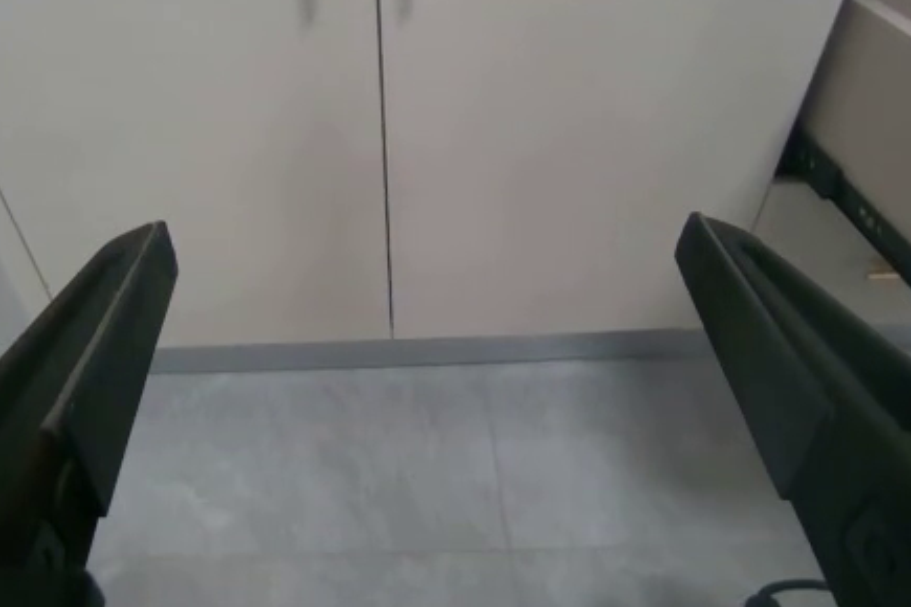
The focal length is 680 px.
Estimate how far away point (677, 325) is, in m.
0.901
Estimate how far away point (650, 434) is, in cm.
91.4
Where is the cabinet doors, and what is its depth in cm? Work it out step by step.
Location: (549, 99)
Opposite edges: (386, 110), (796, 110)
Size in pixels = 796 - 386 = 410 px
Actual size ≈ 41.6 cm
Depth = focal length · actual size / size in pixels = 680 · 41.6 / 410 = 69.0 cm
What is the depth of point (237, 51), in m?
0.627
